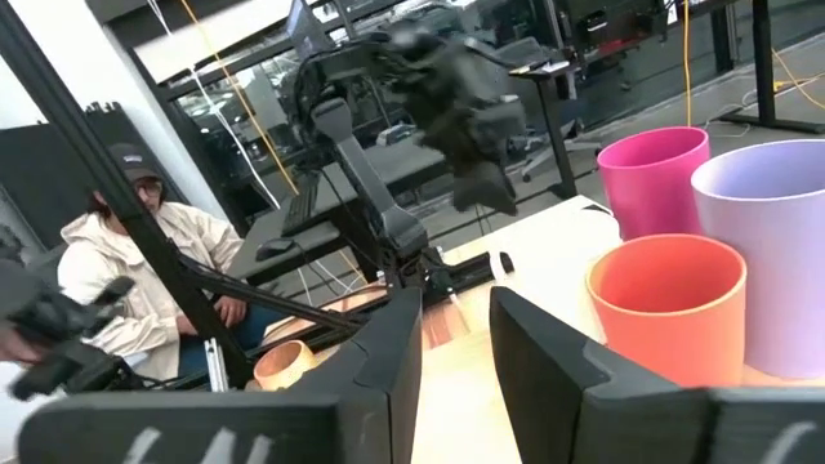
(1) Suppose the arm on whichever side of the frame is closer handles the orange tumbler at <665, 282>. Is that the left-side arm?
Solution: No
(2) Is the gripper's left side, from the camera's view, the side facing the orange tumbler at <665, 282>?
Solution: No
